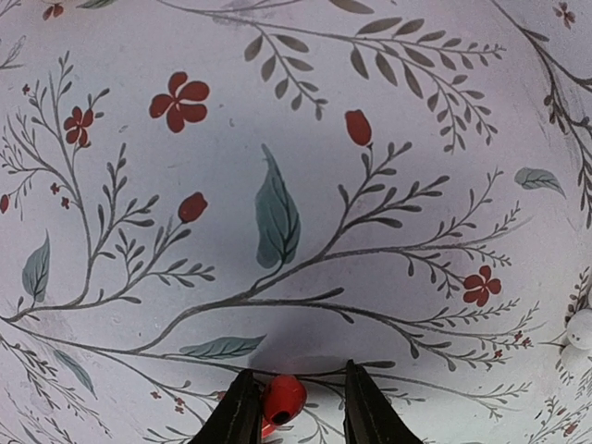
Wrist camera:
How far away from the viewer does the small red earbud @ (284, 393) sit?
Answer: It's 9 centimeters away.
